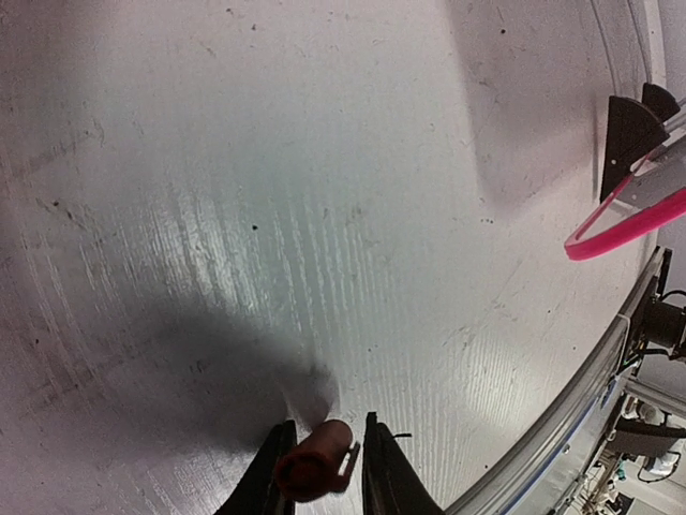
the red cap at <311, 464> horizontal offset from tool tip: left 0.2 inches
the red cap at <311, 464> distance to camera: 2.6 inches
